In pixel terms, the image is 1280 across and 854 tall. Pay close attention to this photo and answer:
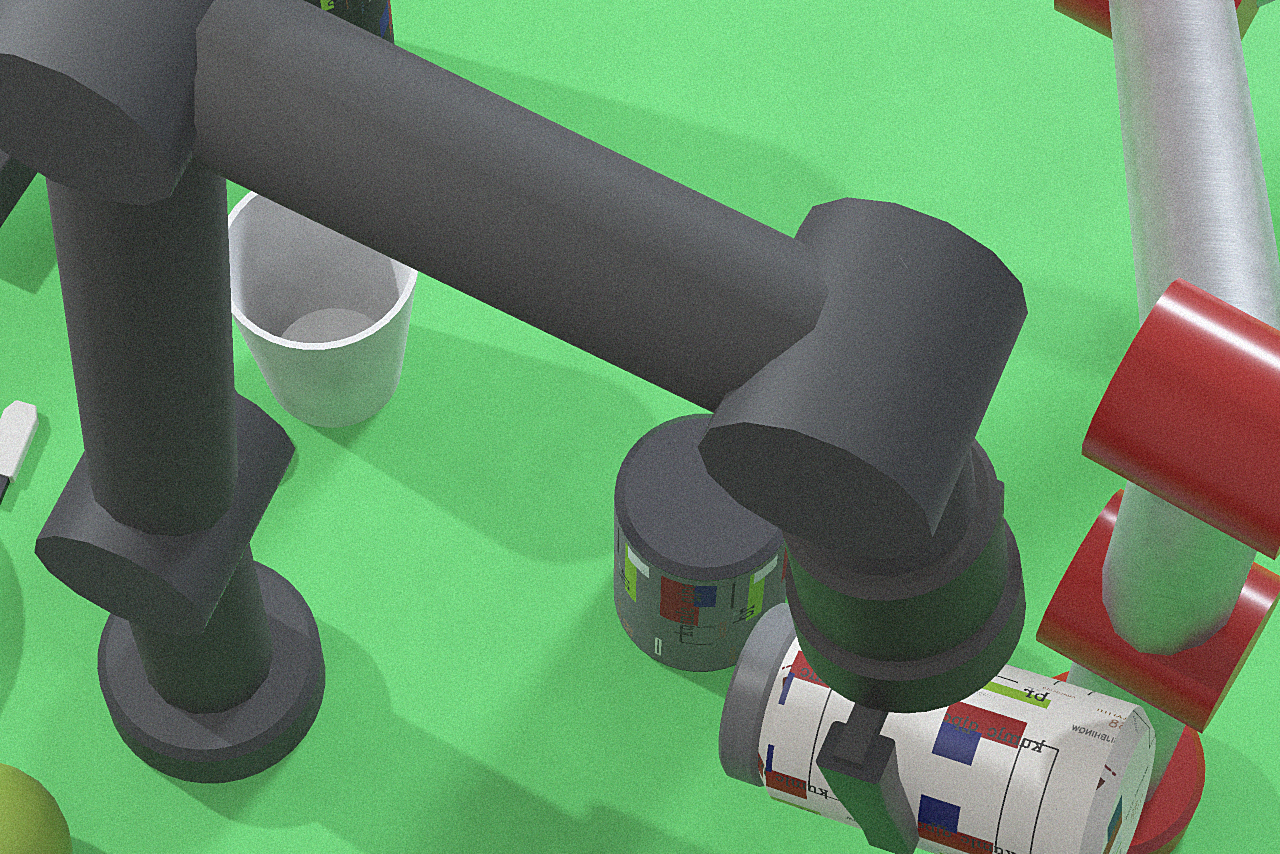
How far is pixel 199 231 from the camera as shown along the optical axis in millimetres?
1081

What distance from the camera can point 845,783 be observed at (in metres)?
1.131

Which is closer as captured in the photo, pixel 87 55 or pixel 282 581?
pixel 87 55

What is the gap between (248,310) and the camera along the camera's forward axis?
1523 mm

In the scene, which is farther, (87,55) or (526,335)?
(526,335)

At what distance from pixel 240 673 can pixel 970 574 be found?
18.06 inches

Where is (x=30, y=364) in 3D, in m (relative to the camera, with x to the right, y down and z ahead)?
(-0.271, -0.028, 1.570)

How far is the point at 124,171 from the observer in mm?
988

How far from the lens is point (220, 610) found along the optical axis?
1.375m

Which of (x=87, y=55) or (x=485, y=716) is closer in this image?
(x=87, y=55)

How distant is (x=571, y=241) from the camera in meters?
0.981

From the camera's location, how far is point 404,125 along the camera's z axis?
0.977 m

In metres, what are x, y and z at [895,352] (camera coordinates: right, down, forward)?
(0.071, -0.021, 0.980)

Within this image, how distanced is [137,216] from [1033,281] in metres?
0.632

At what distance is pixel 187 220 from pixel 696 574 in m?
0.401

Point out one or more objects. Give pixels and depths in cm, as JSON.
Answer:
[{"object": "can", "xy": [689, 554], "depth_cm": 141.5}, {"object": "cup", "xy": [318, 304], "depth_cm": 157.4}]

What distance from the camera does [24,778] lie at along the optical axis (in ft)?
4.692

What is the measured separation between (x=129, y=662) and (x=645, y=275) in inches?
21.78
